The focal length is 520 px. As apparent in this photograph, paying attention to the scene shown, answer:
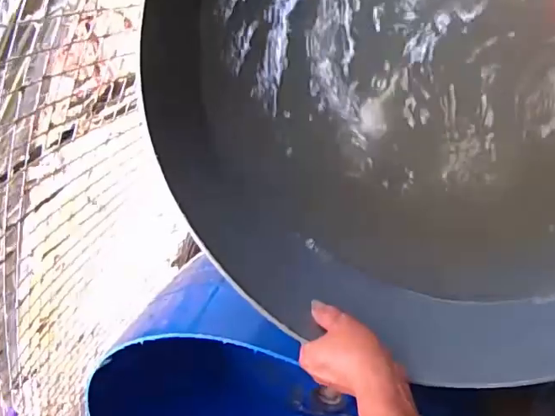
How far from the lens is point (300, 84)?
20.33 inches

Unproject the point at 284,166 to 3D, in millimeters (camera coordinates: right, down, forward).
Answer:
(8, -45, 565)

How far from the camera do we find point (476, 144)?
0.489m

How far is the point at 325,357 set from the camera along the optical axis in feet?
1.446

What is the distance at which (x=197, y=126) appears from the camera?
0.545 m

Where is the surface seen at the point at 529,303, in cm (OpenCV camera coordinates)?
(28.2, 11.5, 53.2)

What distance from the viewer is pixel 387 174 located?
533 millimetres

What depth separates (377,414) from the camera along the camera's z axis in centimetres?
37.8

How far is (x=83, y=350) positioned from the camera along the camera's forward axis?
2.436ft

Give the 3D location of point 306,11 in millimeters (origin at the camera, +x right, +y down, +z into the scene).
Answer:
(19, -192, 487)

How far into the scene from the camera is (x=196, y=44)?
0.501 m

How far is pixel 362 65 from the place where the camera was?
49.9 cm
